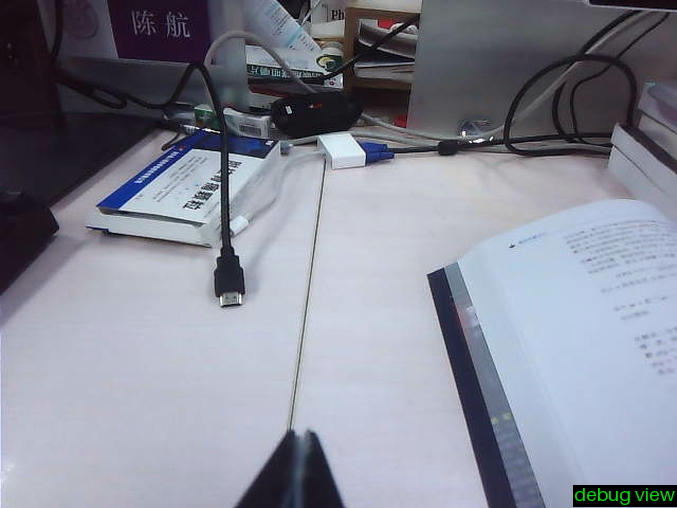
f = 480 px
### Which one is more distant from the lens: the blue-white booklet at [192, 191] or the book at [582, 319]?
I think the blue-white booklet.

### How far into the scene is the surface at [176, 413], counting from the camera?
The camera is 25.4 cm from the surface at [176, 413].

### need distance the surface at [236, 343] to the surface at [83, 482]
They're about 10.5 cm apart.

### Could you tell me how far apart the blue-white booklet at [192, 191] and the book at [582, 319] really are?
30.8 cm

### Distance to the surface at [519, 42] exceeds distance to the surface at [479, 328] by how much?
Close to 23.6 cm.

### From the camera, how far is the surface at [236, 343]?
Somewhere near 29.7 cm.

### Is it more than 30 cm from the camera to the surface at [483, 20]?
Yes.

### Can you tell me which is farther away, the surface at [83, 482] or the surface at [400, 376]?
The surface at [400, 376] is the farther one.

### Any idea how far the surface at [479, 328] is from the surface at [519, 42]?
They're about 38.3 cm apart.

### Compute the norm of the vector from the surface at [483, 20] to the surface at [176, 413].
Just about 49.8 cm.

